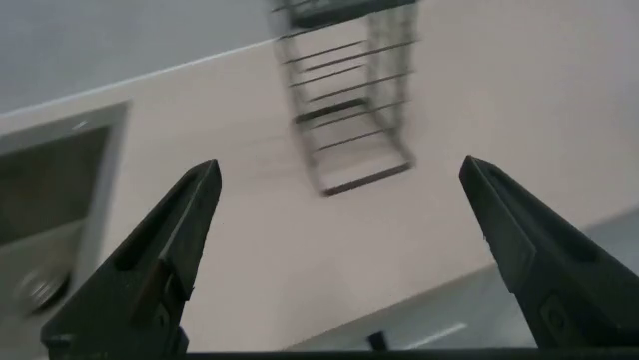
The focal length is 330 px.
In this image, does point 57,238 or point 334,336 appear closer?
point 334,336

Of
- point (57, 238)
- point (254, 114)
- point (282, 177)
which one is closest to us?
point (282, 177)

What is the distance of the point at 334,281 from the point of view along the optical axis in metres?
0.281

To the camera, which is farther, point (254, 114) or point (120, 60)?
point (120, 60)

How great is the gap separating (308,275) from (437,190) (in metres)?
0.159

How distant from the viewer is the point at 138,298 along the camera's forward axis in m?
0.068

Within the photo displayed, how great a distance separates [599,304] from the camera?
0.063m

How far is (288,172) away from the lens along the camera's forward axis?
14.83 inches

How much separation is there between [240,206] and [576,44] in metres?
0.563

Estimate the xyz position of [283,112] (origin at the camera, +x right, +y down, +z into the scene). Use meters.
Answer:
(-0.048, -0.103, 0.461)

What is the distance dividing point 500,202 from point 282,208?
0.264 meters

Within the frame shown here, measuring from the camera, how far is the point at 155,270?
75 millimetres

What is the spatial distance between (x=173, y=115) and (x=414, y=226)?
0.397 m

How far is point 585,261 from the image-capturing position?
0.242ft

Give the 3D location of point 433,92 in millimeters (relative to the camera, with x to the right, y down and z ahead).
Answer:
(163, -129, 449)

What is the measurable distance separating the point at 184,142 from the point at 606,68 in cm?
59.7

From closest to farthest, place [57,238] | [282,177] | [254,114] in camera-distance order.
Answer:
[282,177] < [254,114] < [57,238]

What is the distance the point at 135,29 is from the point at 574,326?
2.336 ft

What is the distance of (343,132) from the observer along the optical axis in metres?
0.409

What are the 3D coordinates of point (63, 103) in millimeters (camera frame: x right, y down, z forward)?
(-467, -150, 589)

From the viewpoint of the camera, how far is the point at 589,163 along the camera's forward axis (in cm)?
33.4

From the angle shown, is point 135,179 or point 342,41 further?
point 342,41

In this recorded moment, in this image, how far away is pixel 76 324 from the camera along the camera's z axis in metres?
0.062
